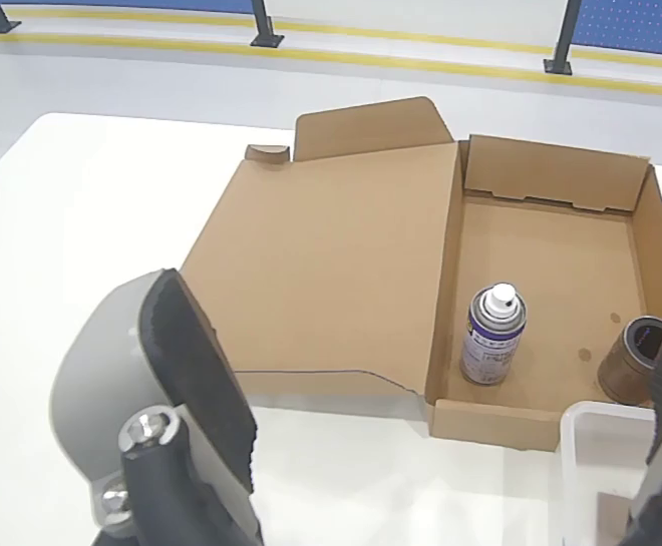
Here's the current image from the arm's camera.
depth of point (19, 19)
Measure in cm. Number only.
286.4

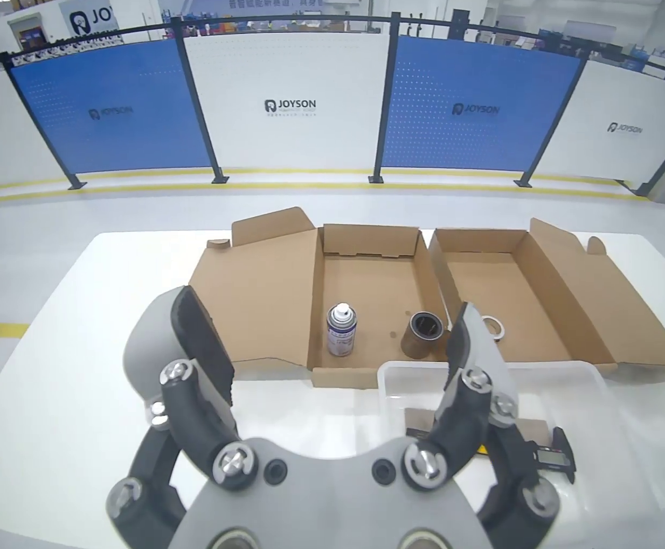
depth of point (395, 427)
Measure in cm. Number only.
35.3

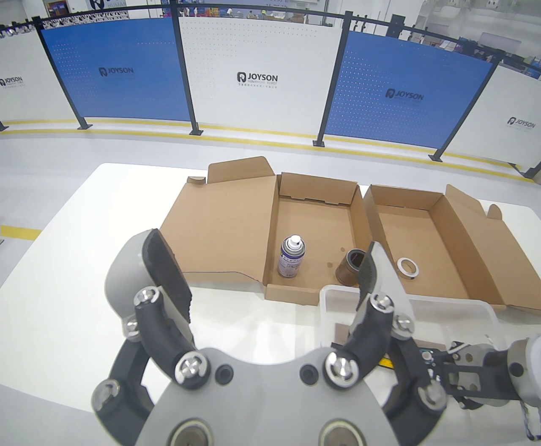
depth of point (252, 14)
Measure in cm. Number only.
163.1

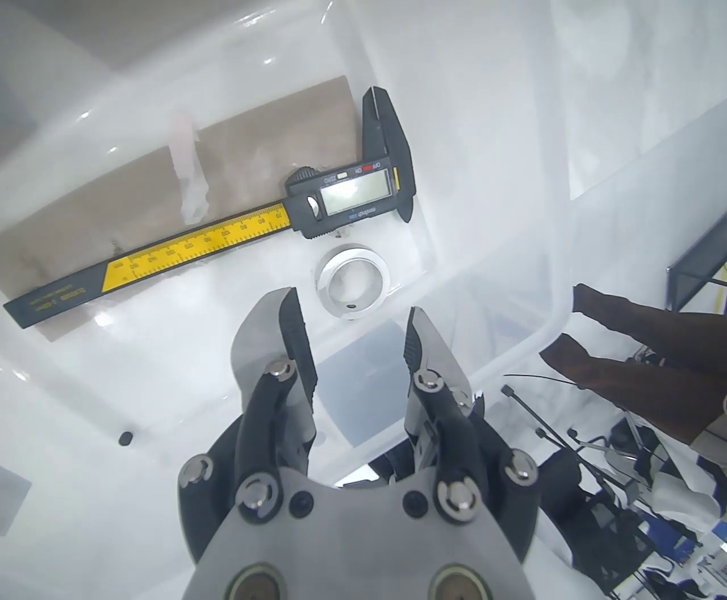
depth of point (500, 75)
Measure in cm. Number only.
16.4

